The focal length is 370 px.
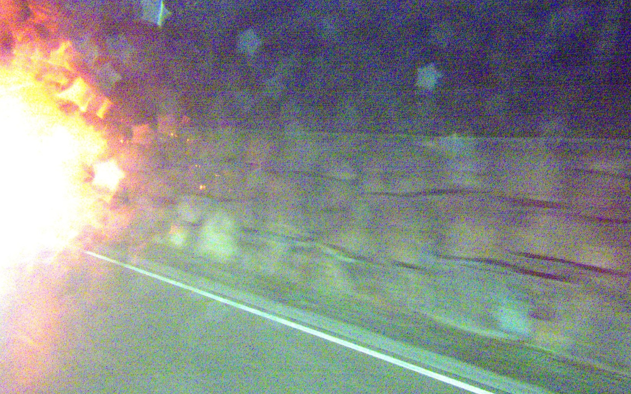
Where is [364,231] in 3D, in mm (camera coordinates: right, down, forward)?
(731, 503, 5623)

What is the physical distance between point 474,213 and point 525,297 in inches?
45.4

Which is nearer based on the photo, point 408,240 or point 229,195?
point 408,240

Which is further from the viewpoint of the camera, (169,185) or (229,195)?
(169,185)

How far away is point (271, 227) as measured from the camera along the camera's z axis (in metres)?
6.43

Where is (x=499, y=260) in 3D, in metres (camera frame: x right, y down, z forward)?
(2.32, 0.77, 4.71)

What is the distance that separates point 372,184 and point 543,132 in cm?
474

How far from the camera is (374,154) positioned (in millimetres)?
5851

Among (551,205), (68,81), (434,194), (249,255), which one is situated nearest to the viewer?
(551,205)

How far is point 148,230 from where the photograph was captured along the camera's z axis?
26.2 ft

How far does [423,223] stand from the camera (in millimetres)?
5241

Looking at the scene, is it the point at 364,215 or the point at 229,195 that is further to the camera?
the point at 229,195

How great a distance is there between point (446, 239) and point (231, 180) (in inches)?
158

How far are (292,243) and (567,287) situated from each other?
3861 millimetres

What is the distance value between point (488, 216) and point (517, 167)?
709 mm

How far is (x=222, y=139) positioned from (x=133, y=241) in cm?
286

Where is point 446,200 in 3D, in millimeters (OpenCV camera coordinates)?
(1823, 53, 5188)

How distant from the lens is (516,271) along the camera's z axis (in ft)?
15.4

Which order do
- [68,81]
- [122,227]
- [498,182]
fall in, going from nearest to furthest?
1. [498,182]
2. [122,227]
3. [68,81]

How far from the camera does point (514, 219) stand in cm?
475

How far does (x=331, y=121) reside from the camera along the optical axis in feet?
34.4

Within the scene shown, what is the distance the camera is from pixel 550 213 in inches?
184

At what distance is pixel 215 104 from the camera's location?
12739mm
